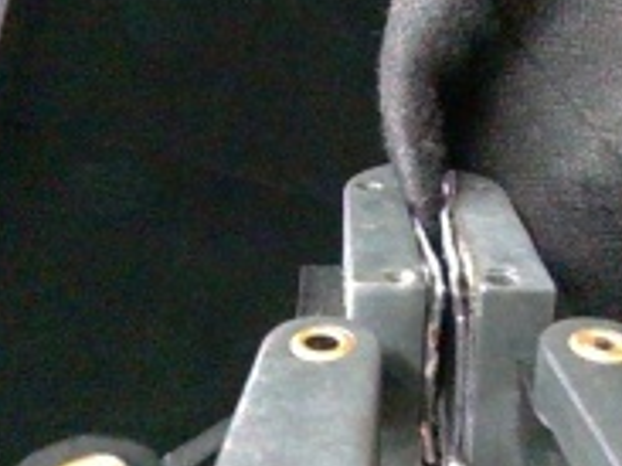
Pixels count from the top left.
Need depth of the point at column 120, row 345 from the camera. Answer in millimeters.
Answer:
1226 mm
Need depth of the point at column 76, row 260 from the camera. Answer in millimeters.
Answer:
1156 mm
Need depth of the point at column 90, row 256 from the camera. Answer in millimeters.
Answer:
1160 mm
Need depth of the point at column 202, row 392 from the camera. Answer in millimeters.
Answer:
1298 mm
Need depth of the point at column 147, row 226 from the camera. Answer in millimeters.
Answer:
1173 mm
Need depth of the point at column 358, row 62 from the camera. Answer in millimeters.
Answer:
1186 mm
